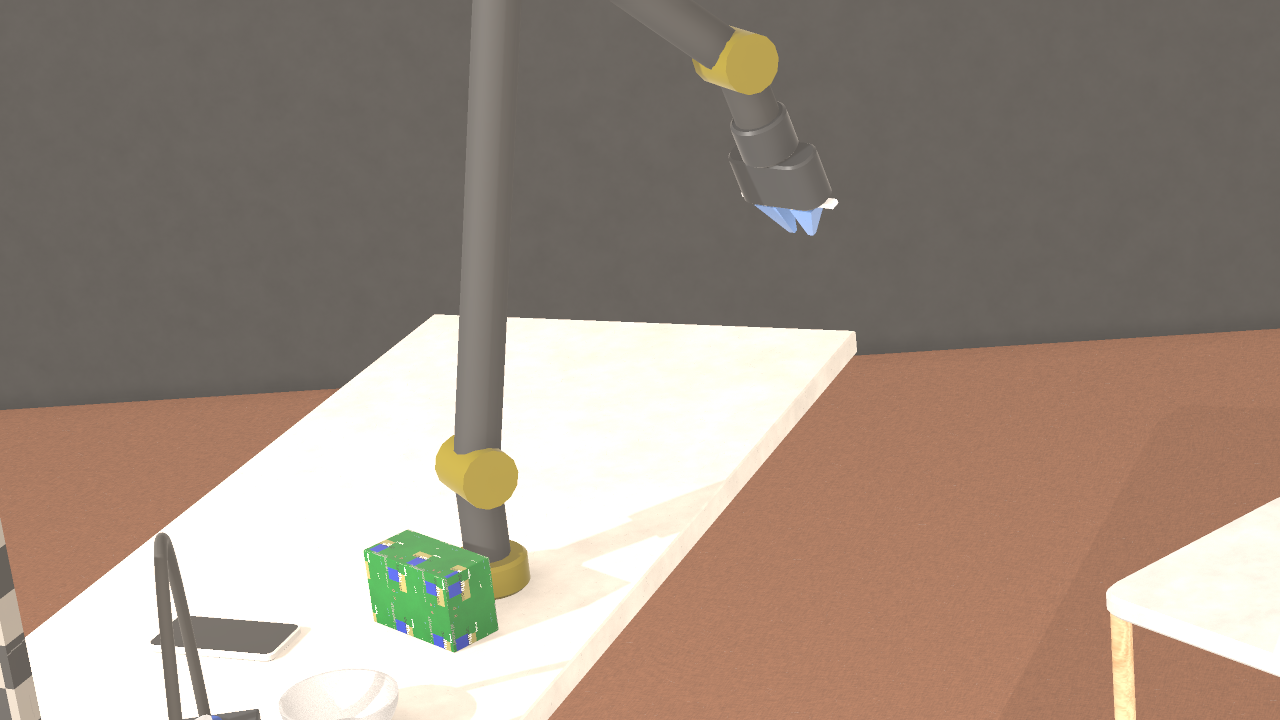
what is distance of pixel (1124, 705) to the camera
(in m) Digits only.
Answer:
3.50
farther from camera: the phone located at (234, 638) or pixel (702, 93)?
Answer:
pixel (702, 93)
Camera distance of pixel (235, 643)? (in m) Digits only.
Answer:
2.59
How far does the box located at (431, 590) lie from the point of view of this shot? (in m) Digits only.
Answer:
2.53
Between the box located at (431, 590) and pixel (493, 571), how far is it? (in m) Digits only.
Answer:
0.11
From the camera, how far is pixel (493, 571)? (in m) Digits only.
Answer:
2.62
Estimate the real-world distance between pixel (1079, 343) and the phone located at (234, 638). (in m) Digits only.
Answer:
3.30
